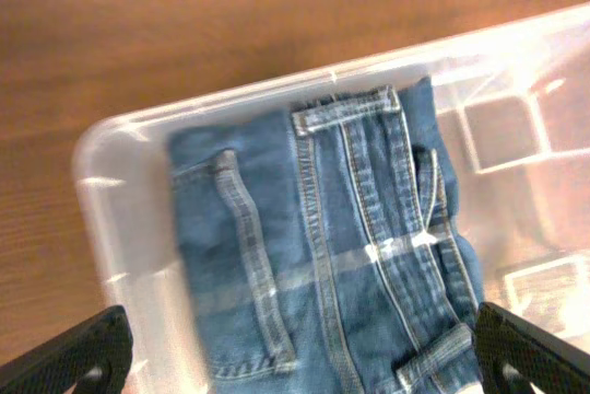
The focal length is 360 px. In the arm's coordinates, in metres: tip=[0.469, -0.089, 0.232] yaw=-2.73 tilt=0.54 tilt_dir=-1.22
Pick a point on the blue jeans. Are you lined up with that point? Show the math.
Blue jeans: at (333, 277)
Spot straight below the gripper: (294, 267)
Error right in the image ≈ 0.025 m
Error up in the image ≈ -0.007 m
Image right, in the arm's axes = (cos(yaw), sin(yaw)) = (cos(-2.73), sin(-2.73)) = (-0.916, -0.400)
Image up, in the arm's axes = (-sin(yaw), cos(yaw)) = (0.400, -0.916)
Move = error right · image right + error up · image up = 0.025 · (-0.916, -0.400) + (-0.007) · (0.400, -0.916) = (-0.026, -0.004) m
Target = tip + move = (0.469, -0.089) + (-0.026, -0.004) = (0.443, -0.093) m
Length of the move = √((-0.026)² + (-0.004)²) = 0.026 m
Lined up (within 0.02 m)? 0.026 ≥ 0.02, so no
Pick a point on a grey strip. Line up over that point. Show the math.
Grey strip: at (229, 182)
Spot straight below the gripper: (294, 267)
Error right in the image ≈ -0.040 m
Error up in the image ≈ 0.053 m
Image right, in the arm's axes = (cos(yaw), sin(yaw)) = (cos(-2.73), sin(-2.73)) = (-0.916, -0.400)
Image up, in the arm's axes = (-sin(yaw), cos(yaw)) = (0.400, -0.916)
Move = error right · image right + error up · image up = -0.040 · (-0.916, -0.400) + 0.053 · (0.400, -0.916) = (0.058, -0.033) m
Target = tip + move = (0.469, -0.089) + (0.058, -0.033) = (0.527, -0.122) m
Length of the move = √(0.058² + (-0.033)²) = 0.067 m
Lined up before moving (within 0.02 m)? 0.067 ≥ 0.02, so no
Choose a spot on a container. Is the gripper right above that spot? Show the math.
Container: at (542, 208)
Spot straight below the gripper: (294, 267)
Error right in the image ≈ 0.249 m
Error up in the image ≈ 0.047 m
Image right, in the arm's axes = (cos(yaw), sin(yaw)) = (cos(-2.73), sin(-2.73)) = (-0.916, -0.400)
Image up, in the arm's axes = (-sin(yaw), cos(yaw)) = (0.400, -0.916)
Move = error right · image right + error up · image up = 0.249 · (-0.916, -0.400) + 0.047 · (0.400, -0.916) = (-0.209, -0.143) m
Target = tip + move = (0.469, -0.089) + (-0.209, -0.143) = (0.260, -0.232) m
Length of the move = √((-0.209)² + (-0.143)²) = 0.253 m
Lined up (within 0.02 m)? 0.253 ≥ 0.02, so no
